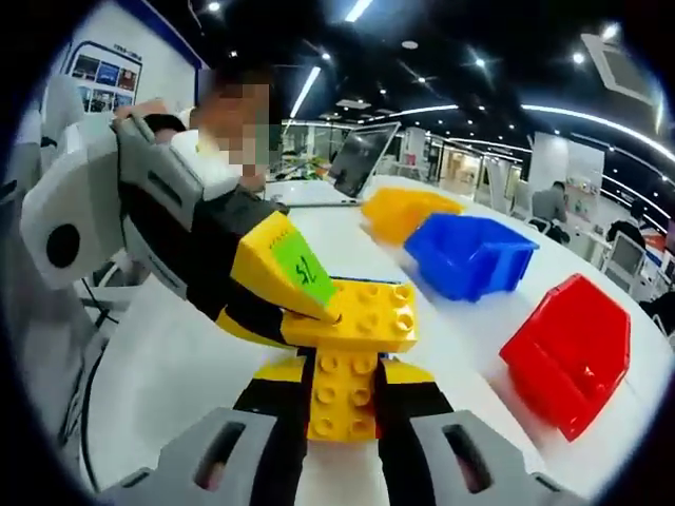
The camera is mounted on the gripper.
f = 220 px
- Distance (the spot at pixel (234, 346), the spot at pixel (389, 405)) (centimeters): 14.1
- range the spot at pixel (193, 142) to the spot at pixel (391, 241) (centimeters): 35.3
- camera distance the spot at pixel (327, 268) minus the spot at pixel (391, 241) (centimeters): -10.0
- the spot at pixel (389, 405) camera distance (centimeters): 6.8
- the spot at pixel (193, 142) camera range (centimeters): 6.9
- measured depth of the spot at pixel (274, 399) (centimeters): 6.7
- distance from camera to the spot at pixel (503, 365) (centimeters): 14.9
